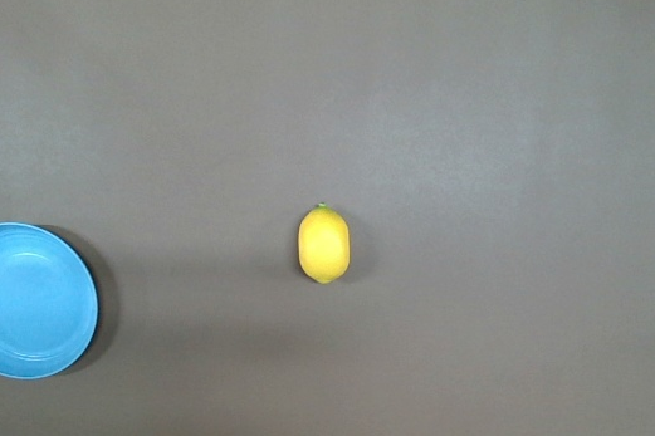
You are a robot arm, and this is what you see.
true width of the yellow lemon = 2 inches.
length of the yellow lemon = 4 inches.
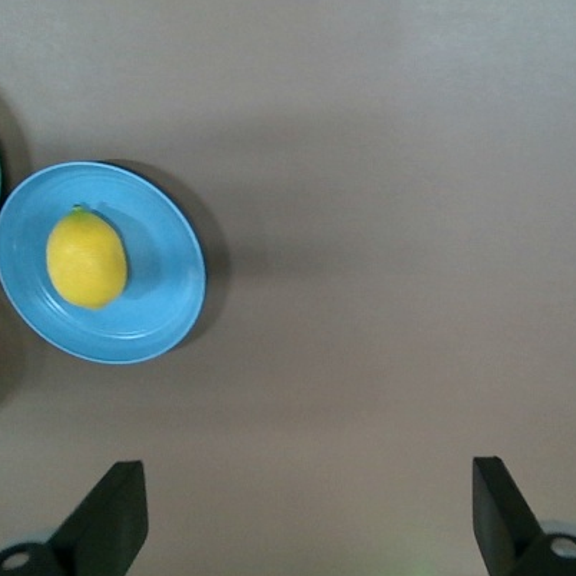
true width of the blue plate at x=158, y=308 = 8 inches.
